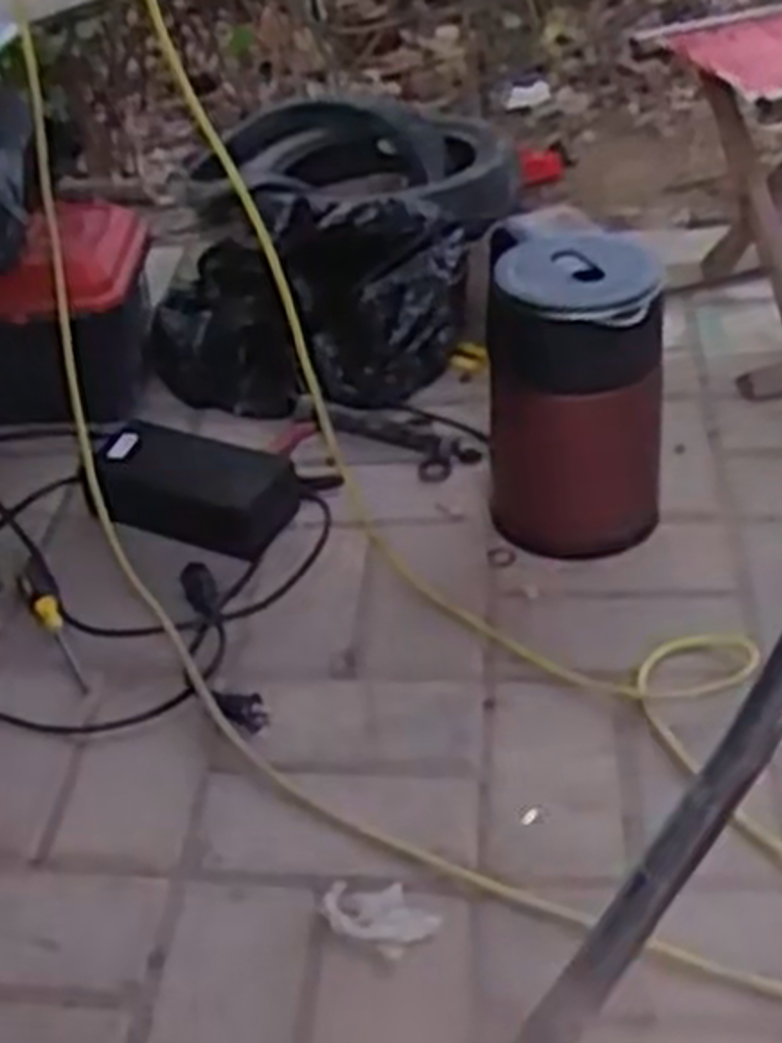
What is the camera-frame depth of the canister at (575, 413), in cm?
116.2
